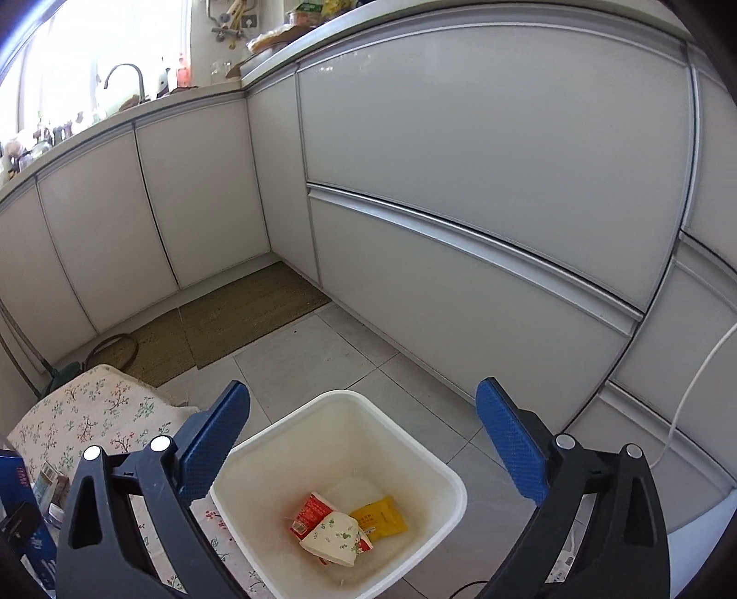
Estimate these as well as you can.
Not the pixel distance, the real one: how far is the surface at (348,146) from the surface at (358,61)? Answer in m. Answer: 0.18m.
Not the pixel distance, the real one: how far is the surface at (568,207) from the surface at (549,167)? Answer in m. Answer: 0.05m.
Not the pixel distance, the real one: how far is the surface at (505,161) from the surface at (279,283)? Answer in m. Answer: 0.93m.
